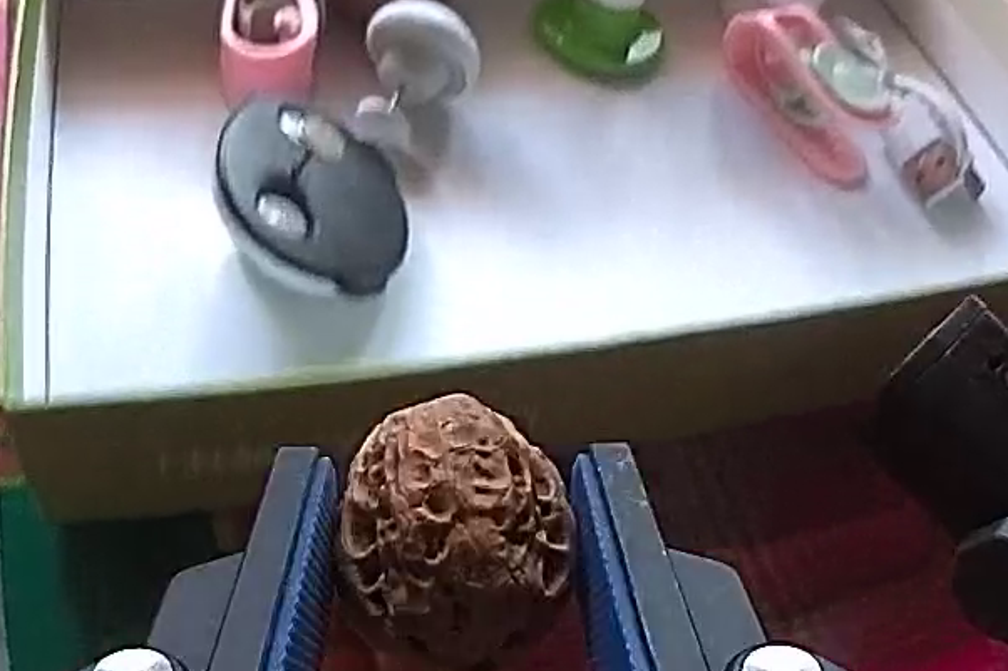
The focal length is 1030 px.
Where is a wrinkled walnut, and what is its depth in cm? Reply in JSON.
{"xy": [454, 529], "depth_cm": 10.0}
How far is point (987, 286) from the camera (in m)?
0.169
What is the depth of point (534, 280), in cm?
20.3
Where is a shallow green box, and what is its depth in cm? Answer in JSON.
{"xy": [585, 400], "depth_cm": 15.9}
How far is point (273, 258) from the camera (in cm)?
17.1
